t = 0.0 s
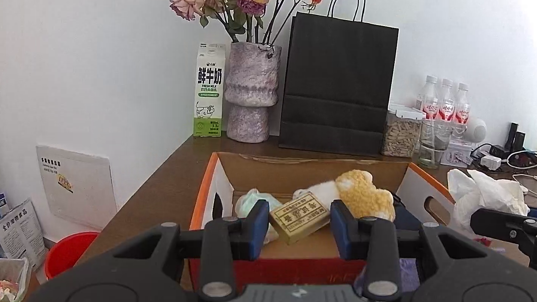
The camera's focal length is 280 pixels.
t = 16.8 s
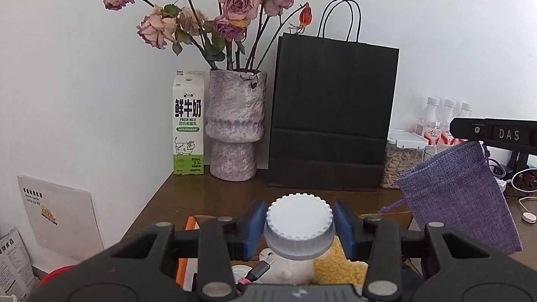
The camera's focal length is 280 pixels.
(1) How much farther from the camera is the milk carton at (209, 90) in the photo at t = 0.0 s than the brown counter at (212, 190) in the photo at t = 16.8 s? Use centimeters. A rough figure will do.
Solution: 10 cm
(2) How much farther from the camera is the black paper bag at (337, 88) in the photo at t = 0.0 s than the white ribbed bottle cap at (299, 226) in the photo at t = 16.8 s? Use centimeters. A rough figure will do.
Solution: 52 cm
